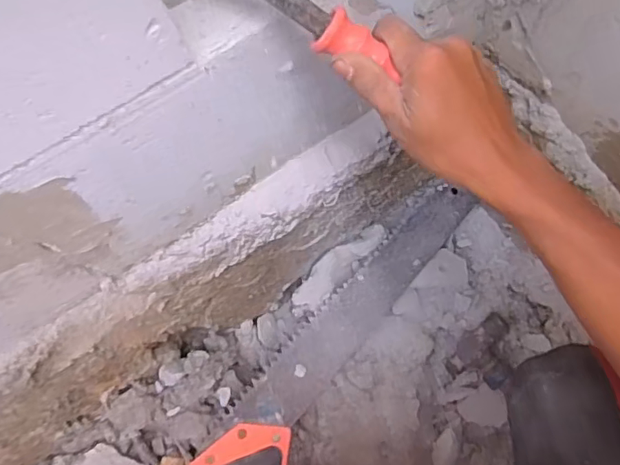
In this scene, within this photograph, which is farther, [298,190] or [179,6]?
[298,190]

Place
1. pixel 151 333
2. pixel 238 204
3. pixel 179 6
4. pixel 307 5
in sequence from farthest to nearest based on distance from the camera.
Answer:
pixel 151 333
pixel 238 204
pixel 179 6
pixel 307 5

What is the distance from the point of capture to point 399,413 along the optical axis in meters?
0.660

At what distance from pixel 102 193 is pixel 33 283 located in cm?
11.0

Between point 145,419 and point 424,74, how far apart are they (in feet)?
1.819

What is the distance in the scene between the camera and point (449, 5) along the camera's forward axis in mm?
484

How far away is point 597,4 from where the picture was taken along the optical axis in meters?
0.382

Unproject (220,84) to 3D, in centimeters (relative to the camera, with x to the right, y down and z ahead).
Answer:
(-6.2, -10.8, 40.8)

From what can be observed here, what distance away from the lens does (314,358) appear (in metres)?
0.677

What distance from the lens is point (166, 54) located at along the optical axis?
1.186 feet

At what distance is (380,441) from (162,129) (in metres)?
0.462

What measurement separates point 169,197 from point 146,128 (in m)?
0.097

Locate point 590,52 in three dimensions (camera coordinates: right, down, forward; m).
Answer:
(0.232, -0.149, 0.418)

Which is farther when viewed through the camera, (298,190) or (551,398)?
(298,190)

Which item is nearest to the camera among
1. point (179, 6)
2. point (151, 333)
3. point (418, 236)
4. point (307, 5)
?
point (307, 5)

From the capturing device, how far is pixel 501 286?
711 mm

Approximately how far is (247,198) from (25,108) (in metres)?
0.236

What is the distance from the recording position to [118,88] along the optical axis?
1.197ft

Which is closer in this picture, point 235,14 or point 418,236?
point 235,14

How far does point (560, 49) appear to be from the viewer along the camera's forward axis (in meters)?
0.447

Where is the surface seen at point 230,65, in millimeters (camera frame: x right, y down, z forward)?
(-54, -119, 397)

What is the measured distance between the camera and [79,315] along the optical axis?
55.3cm

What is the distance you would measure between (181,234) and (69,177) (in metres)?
0.155
